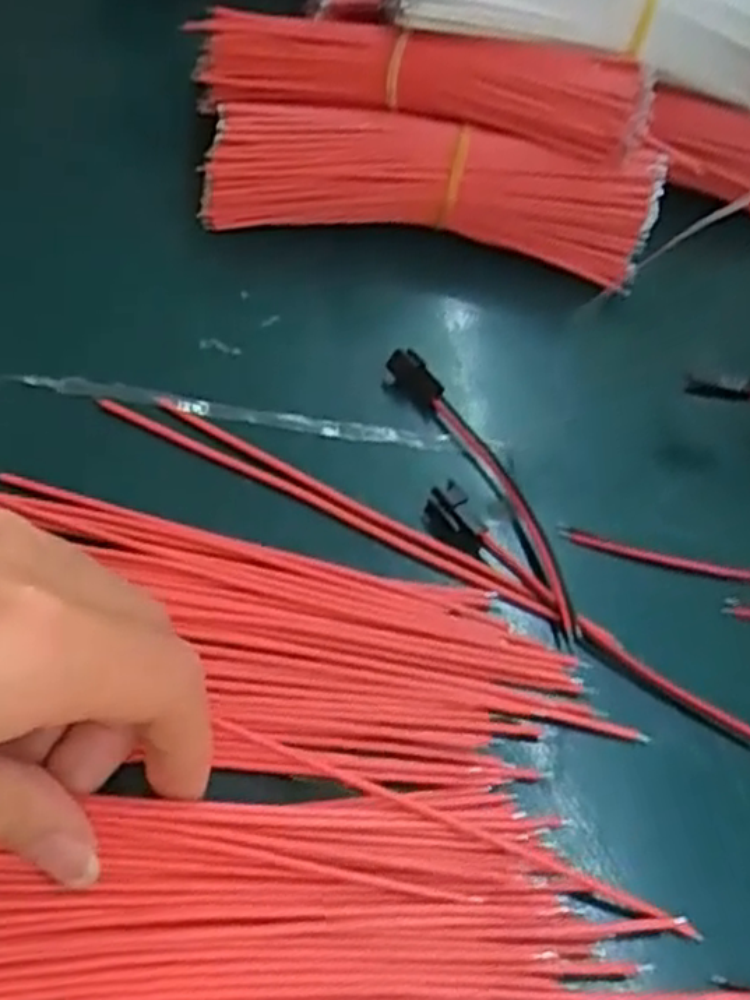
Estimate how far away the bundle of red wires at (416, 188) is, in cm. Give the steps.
Edge pixels: (207, 154), (656, 220)
Real size ≈ 15.0 cm
Size in the image = √((656 - 207)² + (220 - 154)²) = 454 px
Focal length ≈ 1020 px
Depth = focal length × real size / size in the image = 1020 × 15.0 / 454 = 33.7 cm
